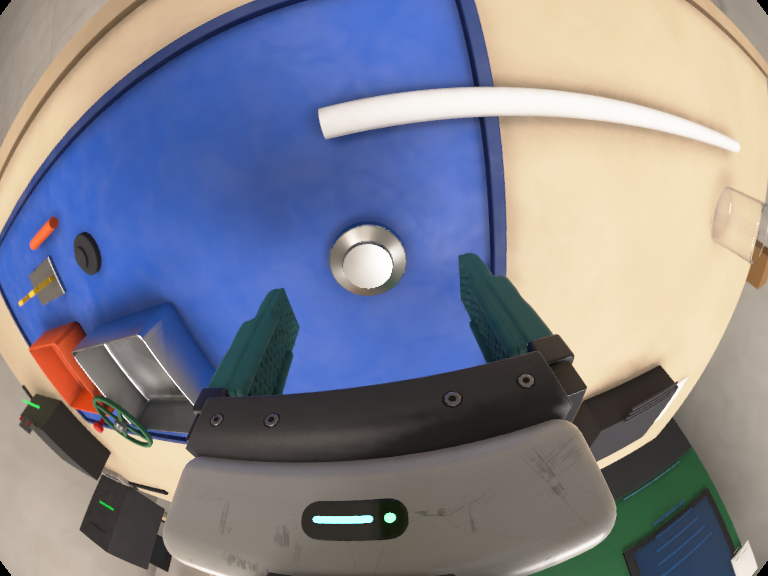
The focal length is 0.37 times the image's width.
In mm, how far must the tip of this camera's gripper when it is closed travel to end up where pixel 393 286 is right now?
73

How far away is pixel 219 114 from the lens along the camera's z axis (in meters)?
0.159

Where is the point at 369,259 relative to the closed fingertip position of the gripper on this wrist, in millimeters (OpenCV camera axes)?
(-5, -24, 51)

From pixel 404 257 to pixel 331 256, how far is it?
0.055 metres

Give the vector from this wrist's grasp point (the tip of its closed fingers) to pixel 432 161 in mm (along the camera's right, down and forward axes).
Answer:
(40, -94, 35)

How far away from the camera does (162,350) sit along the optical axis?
0.676 feet

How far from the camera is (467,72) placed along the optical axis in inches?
6.08

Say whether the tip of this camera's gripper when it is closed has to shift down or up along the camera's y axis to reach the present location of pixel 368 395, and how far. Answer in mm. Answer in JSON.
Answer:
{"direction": "down", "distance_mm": 22}

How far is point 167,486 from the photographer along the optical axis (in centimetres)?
61.3

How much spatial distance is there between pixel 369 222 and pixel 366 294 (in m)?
0.058

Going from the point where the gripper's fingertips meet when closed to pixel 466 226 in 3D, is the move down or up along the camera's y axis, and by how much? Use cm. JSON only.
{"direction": "up", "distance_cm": 5.1}

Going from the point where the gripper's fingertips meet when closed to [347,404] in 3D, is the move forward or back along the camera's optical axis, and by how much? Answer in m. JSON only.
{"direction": "back", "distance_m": 0.091}

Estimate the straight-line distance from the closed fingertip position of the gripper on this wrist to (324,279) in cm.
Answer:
9.0

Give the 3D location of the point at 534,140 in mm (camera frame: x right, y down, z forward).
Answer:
(126, -123, 192)

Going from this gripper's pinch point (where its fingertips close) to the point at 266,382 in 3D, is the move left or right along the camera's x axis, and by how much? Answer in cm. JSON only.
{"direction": "left", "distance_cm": 4.3}

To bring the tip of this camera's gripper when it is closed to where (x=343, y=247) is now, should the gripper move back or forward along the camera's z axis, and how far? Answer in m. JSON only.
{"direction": "forward", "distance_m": 0.052}

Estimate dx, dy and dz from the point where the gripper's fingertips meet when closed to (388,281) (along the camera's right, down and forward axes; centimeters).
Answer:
(0.9, -0.8, 6.7)

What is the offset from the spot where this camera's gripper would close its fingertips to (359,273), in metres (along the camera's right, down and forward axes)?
(-0.013, -0.014, 0.056)

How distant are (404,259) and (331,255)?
0.055 meters

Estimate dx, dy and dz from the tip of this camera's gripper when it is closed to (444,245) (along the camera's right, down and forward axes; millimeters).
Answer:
(54, -37, 67)
